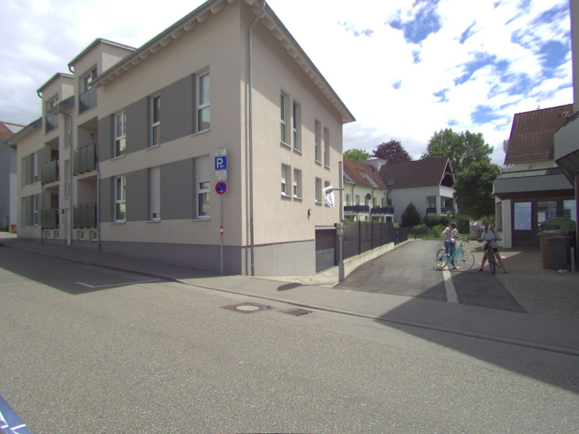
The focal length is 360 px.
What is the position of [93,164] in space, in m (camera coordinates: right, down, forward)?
(-9.88, -2.56, 17.76)

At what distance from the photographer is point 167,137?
530 inches

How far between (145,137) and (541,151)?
113ft

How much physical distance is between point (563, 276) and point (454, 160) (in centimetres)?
6587

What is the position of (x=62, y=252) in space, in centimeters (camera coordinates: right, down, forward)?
(-1112, 172, 1728)

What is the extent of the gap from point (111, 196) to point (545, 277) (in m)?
16.6

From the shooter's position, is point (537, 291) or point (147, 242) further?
point (147, 242)

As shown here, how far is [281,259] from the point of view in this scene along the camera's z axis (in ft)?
44.6

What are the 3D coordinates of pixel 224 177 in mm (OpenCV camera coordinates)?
(-1983, -1166, 10902)

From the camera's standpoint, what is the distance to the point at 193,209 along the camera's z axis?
12.5 metres

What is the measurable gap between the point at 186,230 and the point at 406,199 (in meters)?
46.6

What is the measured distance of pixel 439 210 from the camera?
51.3 m

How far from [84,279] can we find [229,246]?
4.23 metres

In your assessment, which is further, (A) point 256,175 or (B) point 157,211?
(B) point 157,211

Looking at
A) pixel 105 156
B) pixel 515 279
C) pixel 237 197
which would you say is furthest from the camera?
pixel 105 156

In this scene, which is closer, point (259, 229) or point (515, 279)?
point (515, 279)

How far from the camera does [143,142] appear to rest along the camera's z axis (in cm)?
1469

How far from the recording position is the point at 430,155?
69426mm

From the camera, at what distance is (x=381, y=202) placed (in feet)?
180

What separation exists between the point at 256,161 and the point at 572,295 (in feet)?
28.3

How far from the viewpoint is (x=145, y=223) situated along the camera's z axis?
14475mm

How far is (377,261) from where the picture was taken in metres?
12.9

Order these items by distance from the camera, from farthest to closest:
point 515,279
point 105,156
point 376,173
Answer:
point 376,173 > point 105,156 > point 515,279
